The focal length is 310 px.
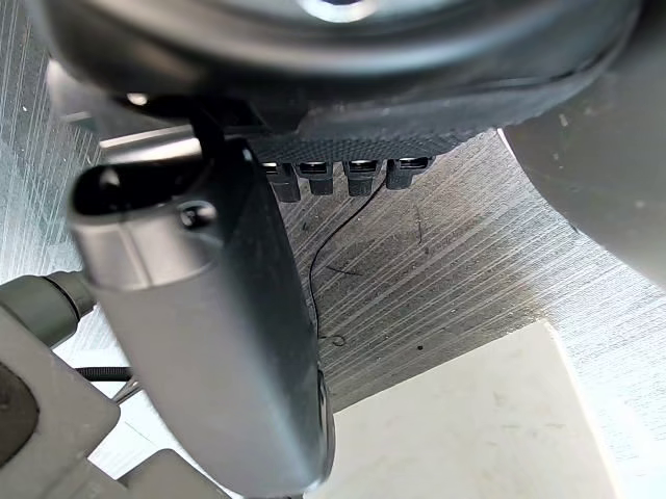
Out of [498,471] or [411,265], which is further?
[411,265]

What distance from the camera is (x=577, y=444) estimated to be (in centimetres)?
45.7

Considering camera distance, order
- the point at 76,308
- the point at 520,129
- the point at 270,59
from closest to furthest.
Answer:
the point at 270,59
the point at 520,129
the point at 76,308

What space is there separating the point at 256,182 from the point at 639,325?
851 mm

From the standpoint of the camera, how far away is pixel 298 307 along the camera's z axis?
0.233ft

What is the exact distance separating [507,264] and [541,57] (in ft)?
2.162

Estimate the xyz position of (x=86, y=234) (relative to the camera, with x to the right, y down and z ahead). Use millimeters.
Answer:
(-36, -3, 45)

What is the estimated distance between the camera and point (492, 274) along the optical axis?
64.8 centimetres

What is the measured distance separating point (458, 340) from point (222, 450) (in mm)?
757

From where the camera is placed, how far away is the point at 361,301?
0.761 m

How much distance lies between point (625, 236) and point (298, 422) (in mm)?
102

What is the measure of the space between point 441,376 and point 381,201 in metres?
0.467

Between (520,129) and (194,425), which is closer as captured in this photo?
(194,425)

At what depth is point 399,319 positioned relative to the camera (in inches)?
29.84

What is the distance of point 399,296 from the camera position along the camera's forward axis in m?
0.729

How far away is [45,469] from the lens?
18.0cm

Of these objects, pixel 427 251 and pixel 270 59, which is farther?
pixel 427 251

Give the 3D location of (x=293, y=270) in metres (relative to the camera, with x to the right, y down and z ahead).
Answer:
(-0.011, 0.004, 0.072)

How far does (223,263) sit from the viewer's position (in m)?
0.051

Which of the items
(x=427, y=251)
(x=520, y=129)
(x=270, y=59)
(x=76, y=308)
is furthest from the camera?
(x=427, y=251)

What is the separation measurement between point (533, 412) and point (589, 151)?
615 millimetres

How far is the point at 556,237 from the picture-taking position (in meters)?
0.584

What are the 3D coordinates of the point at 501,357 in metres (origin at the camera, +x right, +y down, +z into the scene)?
(0.350, 0.227, 0.689)
